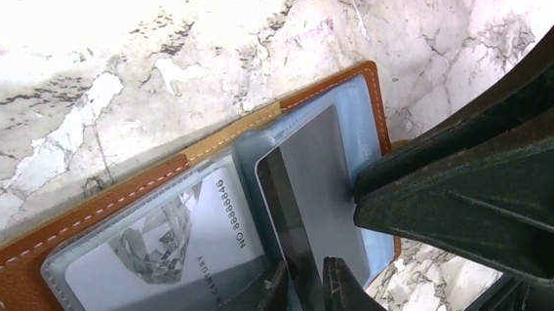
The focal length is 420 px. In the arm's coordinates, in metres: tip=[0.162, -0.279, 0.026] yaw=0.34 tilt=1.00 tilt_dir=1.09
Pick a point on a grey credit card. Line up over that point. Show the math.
Grey credit card: pixel (302, 175)
Spot straight below the gripper: (299, 263)
Offset right in the picture ≈ 0.005 m
Offset up in the picture ≈ 0.031 m
Picture right, in the arm's axes = (cos(yaw), sin(yaw)) = (cos(0.34), sin(0.34)) = (0.943, 0.333)
Picture up, in the arm's axes = (-sin(yaw), cos(yaw)) = (-0.333, 0.943)
Move = offset right * picture right + offset up * picture up = 0.005 * (0.943, 0.333) + 0.031 * (-0.333, 0.943) = (-0.006, 0.031) m
New position = tip + move = (0.162, -0.279) + (-0.006, 0.031) = (0.156, -0.248) m
Length of the move = sqrt((-0.006)^2 + 0.031^2) = 0.032 m
Already lined up (within 0.02 m)? 0.032 >= 0.02, so no
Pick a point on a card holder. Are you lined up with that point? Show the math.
Card holder: pixel (7, 286)
Spot straight below the gripper: (299, 263)
Offset right in the picture ≈ -0.083 m
Offset up in the picture ≈ 0.019 m (measured parallel to the ground, though from here the point appears below the landing spot)
Picture right, in the arm's axes = (cos(yaw), sin(yaw)) = (cos(0.34), sin(0.34)) = (0.943, 0.333)
Picture up, in the arm's axes = (-sin(yaw), cos(yaw)) = (-0.333, 0.943)
Move = offset right * picture right + offset up * picture up = -0.083 * (0.943, 0.333) + 0.019 * (-0.333, 0.943) = (-0.085, -0.010) m
New position = tip + move = (0.162, -0.279) + (-0.085, -0.010) = (0.077, -0.289) m
Length of the move = sqrt((-0.085)^2 + (-0.010)^2) = 0.086 m
Lined up (within 0.02 m)? 0.086 >= 0.02, so no
